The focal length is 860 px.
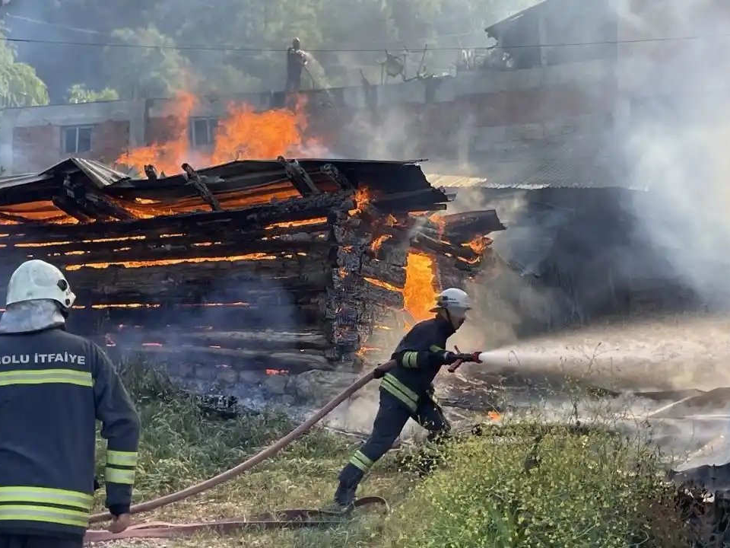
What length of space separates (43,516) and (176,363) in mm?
8348

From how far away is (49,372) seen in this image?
156 inches

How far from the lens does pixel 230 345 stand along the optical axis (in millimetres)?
11923

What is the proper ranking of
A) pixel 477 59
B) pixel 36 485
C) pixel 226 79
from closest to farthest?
pixel 36 485 < pixel 477 59 < pixel 226 79

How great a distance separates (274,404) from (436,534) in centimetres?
596

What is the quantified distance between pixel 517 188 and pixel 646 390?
942cm

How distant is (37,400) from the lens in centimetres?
394

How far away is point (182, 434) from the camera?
9172 millimetres

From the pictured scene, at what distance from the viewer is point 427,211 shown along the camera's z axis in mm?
11980

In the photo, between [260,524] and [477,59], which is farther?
[477,59]

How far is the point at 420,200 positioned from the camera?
37.6 feet

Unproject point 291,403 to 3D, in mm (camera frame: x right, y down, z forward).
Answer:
(-924, 1632, 10857)

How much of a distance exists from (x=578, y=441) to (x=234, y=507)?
3.16m

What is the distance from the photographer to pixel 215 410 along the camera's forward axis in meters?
10.1

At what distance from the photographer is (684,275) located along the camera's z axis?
776 inches

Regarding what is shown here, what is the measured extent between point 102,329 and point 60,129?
21358 millimetres

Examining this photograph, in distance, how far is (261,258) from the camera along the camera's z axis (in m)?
11.7

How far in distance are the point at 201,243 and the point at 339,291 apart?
222cm

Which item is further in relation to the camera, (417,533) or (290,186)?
(290,186)

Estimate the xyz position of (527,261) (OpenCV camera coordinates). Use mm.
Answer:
(3568, -276, 19030)

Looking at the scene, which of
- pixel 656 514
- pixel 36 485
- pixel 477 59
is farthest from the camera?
pixel 477 59

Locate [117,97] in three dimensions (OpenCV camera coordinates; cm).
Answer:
(-1325, -942, 4606)

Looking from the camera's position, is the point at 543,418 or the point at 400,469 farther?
the point at 400,469
